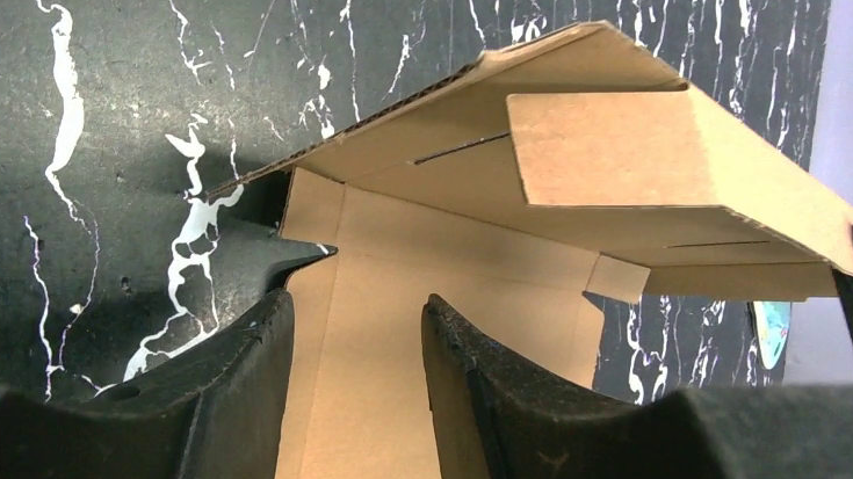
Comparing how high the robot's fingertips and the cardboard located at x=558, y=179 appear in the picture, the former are lower.
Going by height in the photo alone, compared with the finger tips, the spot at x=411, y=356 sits lower.
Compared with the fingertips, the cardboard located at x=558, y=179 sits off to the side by 1.6 inches right.
